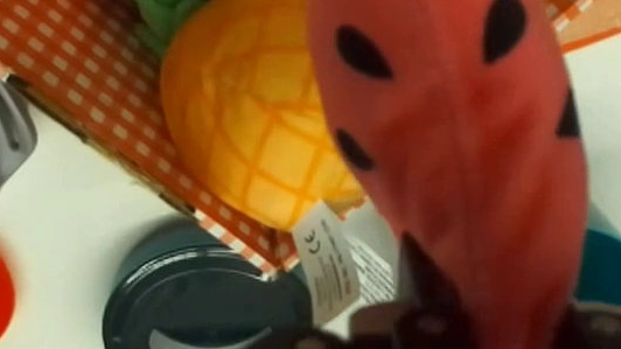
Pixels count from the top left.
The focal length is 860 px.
- camera to the watermelon @ column 446, row 43 distance pls
Answer in millimeters.
- ~143 mm
- What's the distance to the dark lidded pan @ column 207, row 311 from the camera position in millimeters?
- ~448 mm
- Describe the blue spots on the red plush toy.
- The spots on the red plush toy are black, not blue.
- What depth does the camera see the point at column 124, row 120 at in millimeters?
- ~331 mm
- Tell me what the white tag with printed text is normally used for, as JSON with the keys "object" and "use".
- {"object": "white tag", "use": "giving product and safety information"}
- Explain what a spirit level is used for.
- A spirit level is used to check whether a surface is perfectly horizontal or vertical.
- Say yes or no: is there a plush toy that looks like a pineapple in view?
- Yes, there is.
- From this vantage point, how far off is the basket @ column 20, row 14 in millimeters?
- ~319 mm
